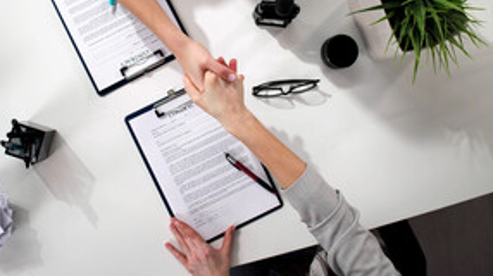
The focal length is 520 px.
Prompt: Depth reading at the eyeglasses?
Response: 114.2 centimetres, roughly.

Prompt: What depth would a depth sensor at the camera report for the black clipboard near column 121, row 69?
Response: 114.1 centimetres from the camera.

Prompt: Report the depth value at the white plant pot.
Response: About 109.9 centimetres.

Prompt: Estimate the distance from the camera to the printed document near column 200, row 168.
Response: Approximately 113.0 centimetres.

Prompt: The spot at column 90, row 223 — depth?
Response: Roughly 114.1 centimetres from the viewpoint.

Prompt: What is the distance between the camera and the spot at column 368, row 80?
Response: Approximately 114.5 centimetres.

